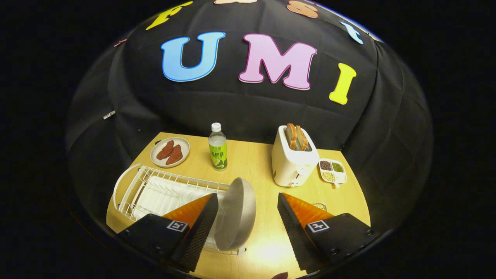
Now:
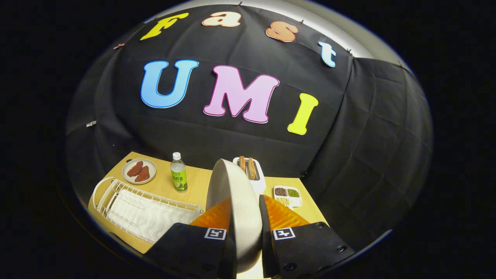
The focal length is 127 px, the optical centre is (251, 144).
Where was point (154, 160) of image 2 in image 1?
[187, 137]
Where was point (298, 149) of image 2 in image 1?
[340, 119]
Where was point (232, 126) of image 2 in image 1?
[272, 93]
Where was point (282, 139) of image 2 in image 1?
[324, 108]
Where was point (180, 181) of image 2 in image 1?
[220, 157]
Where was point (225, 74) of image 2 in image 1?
[258, 41]
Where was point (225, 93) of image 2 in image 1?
[262, 60]
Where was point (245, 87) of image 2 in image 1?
[282, 54]
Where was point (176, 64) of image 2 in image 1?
[199, 37]
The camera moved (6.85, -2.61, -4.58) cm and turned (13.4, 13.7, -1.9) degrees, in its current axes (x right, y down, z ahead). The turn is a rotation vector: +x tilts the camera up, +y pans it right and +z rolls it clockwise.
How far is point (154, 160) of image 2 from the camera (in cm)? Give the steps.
Same point in image 1: (187, 137)
Lens distortion: too large to triangulate
Depth ≈ 54.6 cm
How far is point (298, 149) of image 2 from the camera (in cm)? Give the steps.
Same point in image 1: (340, 119)
Lens distortion: too large to triangulate
Depth ≈ 84.1 cm
